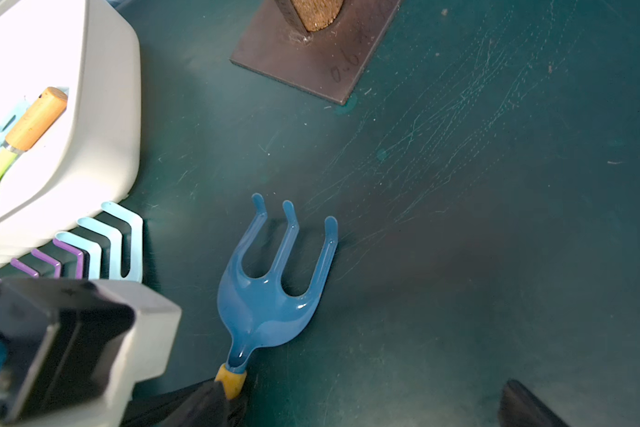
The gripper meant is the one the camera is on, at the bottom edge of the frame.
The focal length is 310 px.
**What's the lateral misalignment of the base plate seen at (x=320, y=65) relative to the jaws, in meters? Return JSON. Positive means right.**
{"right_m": -0.032}

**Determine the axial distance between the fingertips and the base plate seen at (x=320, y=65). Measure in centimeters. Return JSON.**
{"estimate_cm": 23.6}

